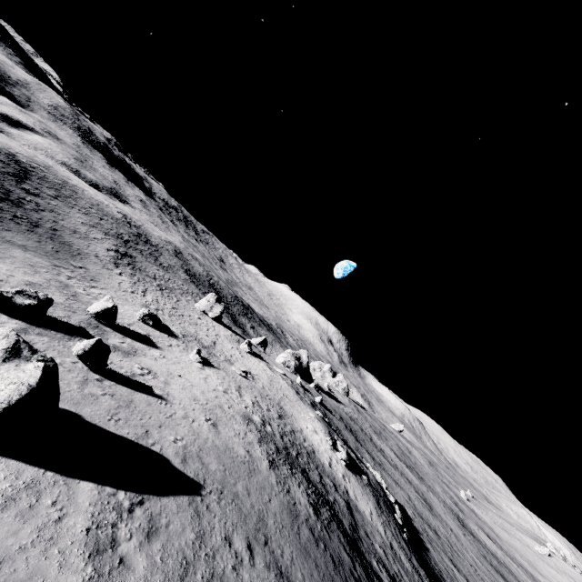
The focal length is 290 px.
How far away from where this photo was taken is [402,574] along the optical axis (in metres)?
20.5

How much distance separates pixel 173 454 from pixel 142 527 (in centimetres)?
407

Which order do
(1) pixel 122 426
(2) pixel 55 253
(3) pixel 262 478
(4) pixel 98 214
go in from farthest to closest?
(4) pixel 98 214 > (2) pixel 55 253 > (3) pixel 262 478 > (1) pixel 122 426

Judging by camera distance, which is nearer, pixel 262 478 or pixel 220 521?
pixel 220 521

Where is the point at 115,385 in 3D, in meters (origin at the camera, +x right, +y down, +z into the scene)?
(-9.07, 4.87, 15.07)

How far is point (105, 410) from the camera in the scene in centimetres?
1233

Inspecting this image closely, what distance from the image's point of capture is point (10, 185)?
4028cm

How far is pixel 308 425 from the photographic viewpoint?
113ft

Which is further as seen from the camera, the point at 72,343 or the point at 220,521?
the point at 72,343

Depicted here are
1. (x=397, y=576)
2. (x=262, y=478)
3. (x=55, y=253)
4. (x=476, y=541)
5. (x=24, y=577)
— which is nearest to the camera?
(x=24, y=577)

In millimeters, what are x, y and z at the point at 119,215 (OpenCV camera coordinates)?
(-44658, -19782, 75812)

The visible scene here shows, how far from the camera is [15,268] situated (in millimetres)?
25031

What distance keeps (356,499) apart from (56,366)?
89.9 ft

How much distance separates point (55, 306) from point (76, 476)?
1809cm

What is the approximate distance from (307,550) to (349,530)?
7999mm

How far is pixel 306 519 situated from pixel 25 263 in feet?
107

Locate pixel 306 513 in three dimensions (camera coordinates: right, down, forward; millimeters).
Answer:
(843, 12488, 16344)

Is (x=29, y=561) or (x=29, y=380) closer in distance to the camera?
(x=29, y=561)

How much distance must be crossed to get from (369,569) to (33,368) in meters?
20.2

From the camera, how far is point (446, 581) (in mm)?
31891

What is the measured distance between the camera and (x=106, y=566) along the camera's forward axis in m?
6.99

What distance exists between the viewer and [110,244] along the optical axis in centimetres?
5394

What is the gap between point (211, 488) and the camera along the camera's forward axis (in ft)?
40.0
